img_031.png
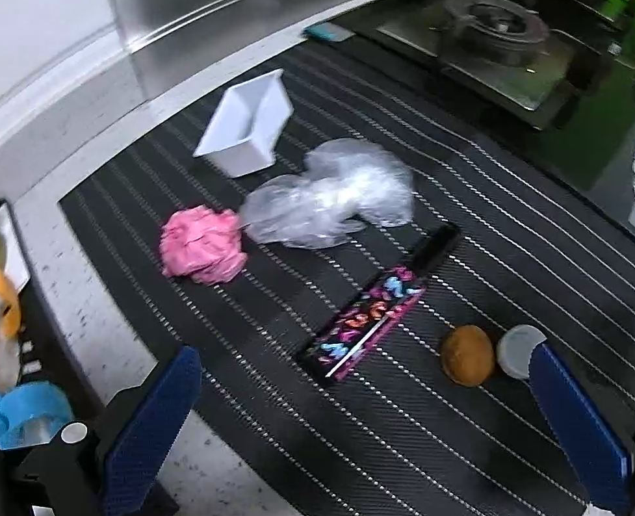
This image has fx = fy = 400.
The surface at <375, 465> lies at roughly 194 mm from the camera.
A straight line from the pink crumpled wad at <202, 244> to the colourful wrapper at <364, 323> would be 101 mm long.
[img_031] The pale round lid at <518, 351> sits 210 mm from the camera.
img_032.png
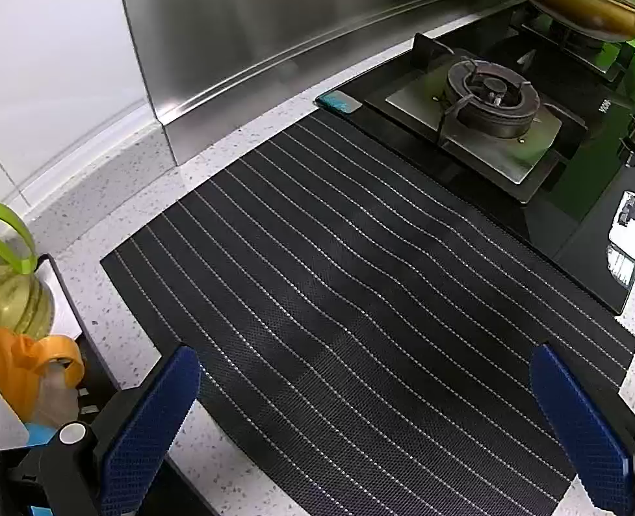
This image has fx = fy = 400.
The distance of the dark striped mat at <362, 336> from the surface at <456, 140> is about 245 mm.
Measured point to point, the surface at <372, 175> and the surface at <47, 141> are 319 mm apart.
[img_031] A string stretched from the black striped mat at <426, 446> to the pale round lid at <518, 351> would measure 77 mm.
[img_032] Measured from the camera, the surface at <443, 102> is 442 mm away.
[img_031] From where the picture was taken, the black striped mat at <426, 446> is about 197 mm away.
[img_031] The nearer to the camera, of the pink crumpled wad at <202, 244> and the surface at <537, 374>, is the surface at <537, 374>.
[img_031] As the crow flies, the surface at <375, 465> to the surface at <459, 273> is 131 mm.
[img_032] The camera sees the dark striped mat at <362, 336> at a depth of 308 mm.
